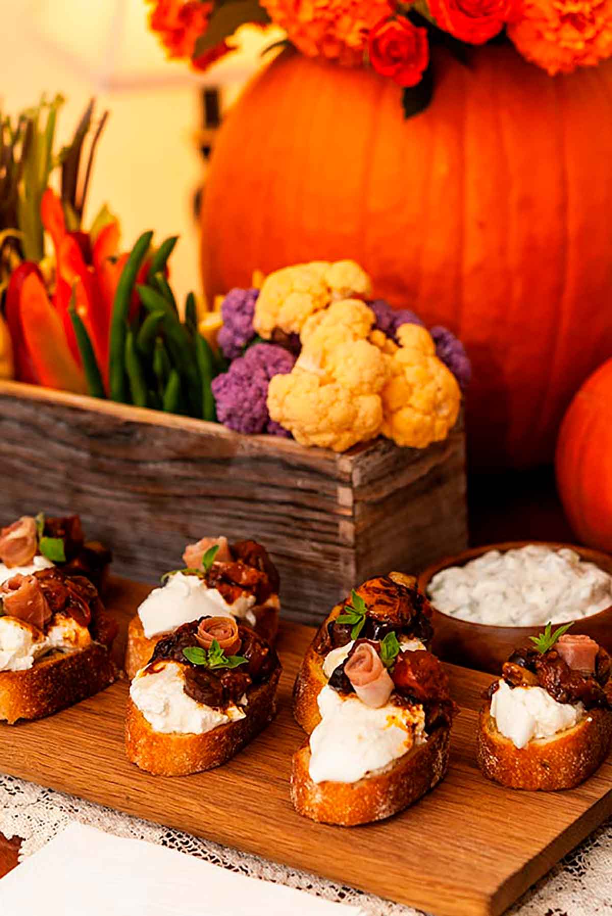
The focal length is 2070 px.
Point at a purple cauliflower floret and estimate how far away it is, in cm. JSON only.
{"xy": [251, 389], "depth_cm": 89.3}
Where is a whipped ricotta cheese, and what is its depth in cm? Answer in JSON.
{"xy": [188, 604], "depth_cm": 82.4}
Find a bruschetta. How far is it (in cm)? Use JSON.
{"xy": [375, 733], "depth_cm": 74.3}
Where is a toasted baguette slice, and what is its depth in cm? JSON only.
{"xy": [372, 787], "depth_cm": 73.7}
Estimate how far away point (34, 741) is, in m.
0.81
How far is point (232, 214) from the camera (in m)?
1.05
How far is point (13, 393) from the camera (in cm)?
96.6
